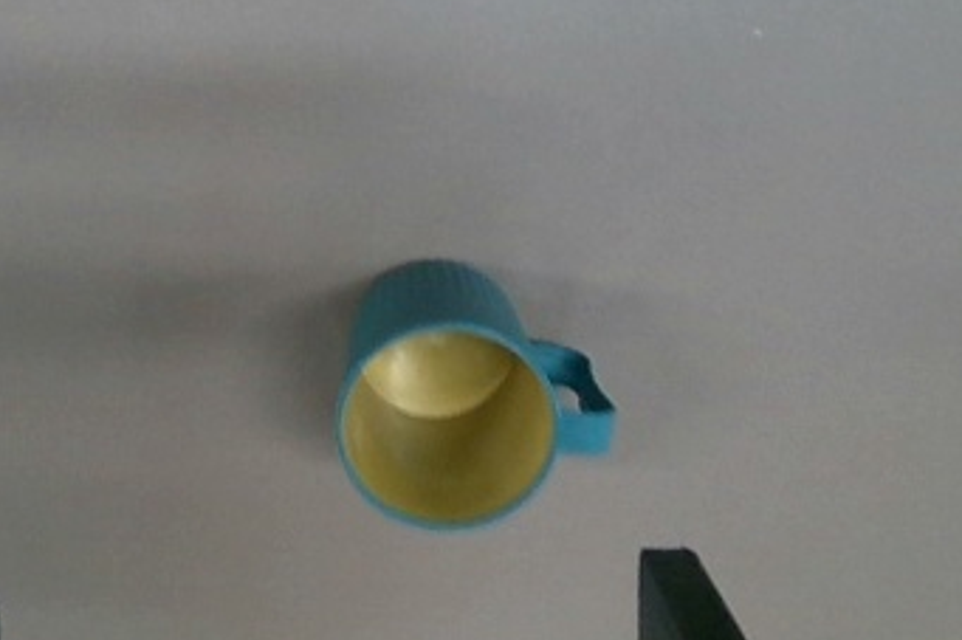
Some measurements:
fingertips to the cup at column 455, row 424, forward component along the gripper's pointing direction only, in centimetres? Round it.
approximately 31 centimetres

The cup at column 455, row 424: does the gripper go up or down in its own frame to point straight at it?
down

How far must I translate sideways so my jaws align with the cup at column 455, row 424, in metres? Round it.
0.04 metres right

